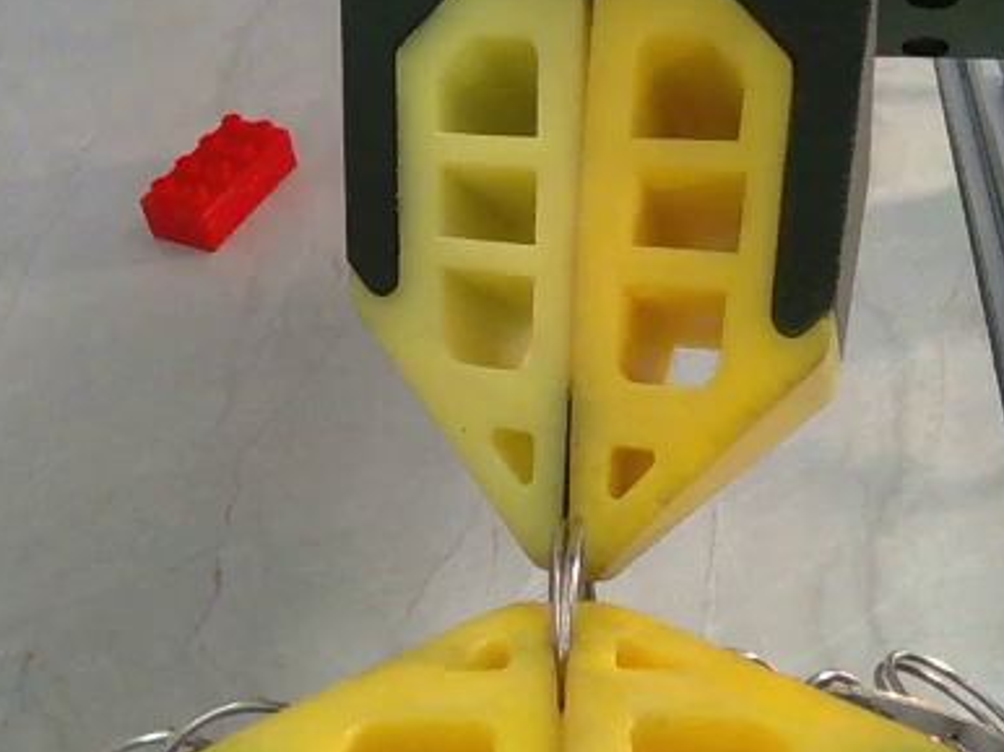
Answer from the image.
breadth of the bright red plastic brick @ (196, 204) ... 3.4 cm
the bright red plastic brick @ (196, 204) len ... 6.7 cm
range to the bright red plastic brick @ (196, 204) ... 40.4 cm
